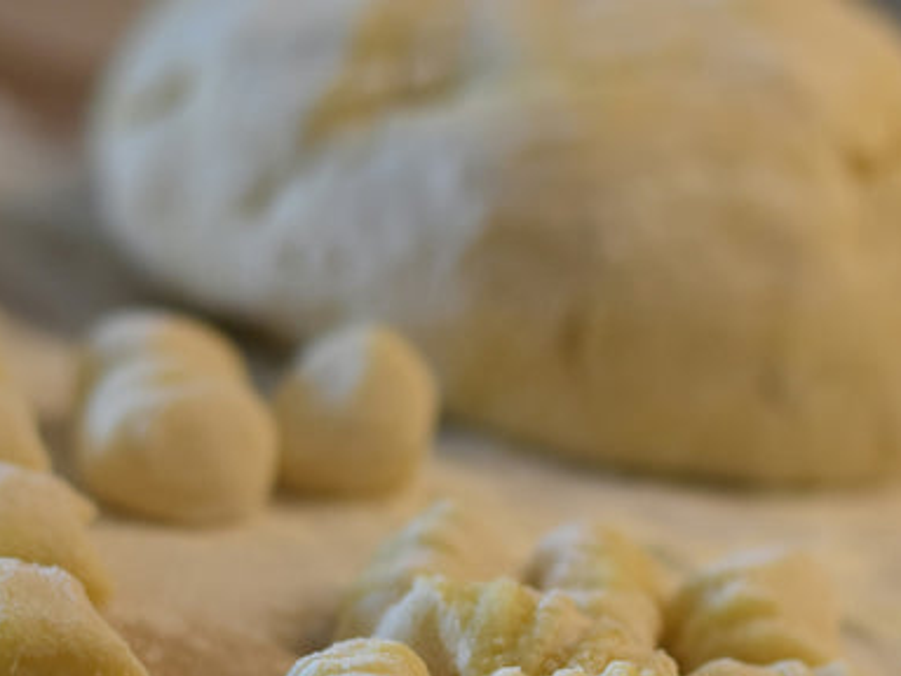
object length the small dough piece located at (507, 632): 1.2 in
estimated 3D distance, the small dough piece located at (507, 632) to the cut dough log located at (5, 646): 2.1 in
